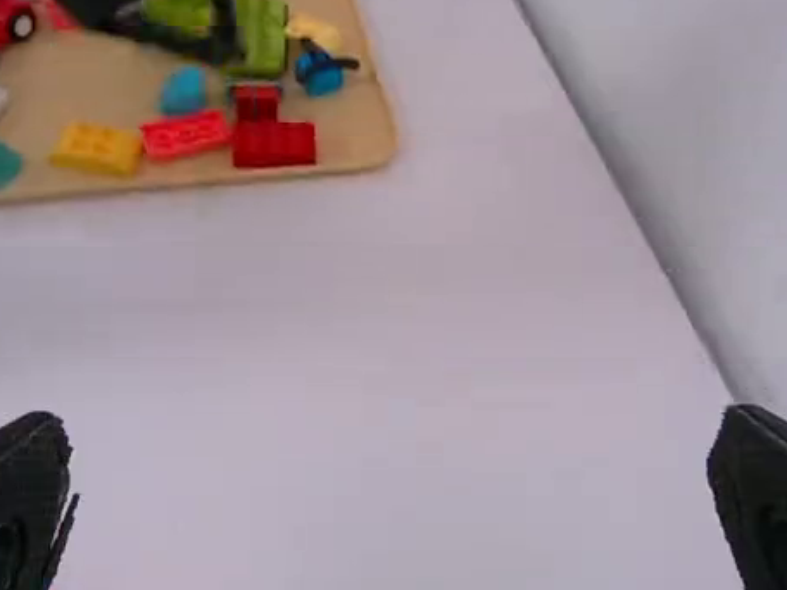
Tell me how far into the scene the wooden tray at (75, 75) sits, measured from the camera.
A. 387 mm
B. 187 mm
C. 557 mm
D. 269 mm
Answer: C. 557 mm
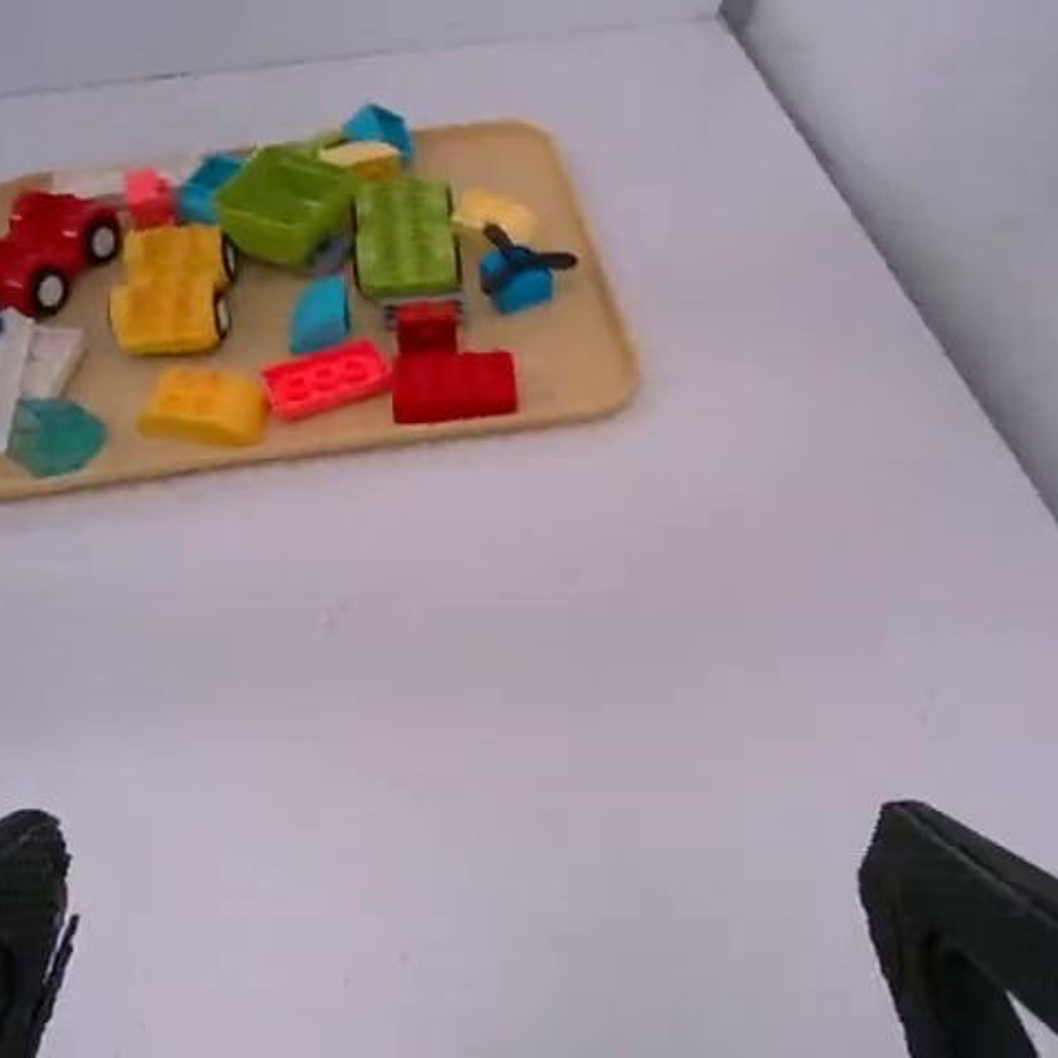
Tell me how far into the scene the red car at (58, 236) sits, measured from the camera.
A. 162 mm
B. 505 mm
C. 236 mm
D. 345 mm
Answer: B. 505 mm
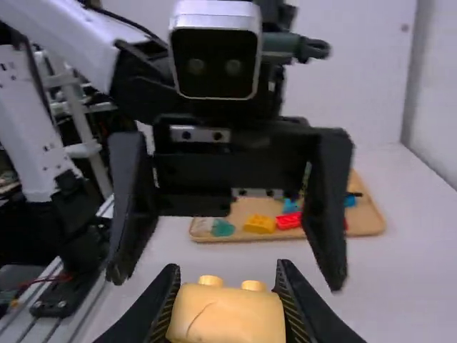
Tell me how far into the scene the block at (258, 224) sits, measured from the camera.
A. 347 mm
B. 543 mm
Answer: B. 543 mm
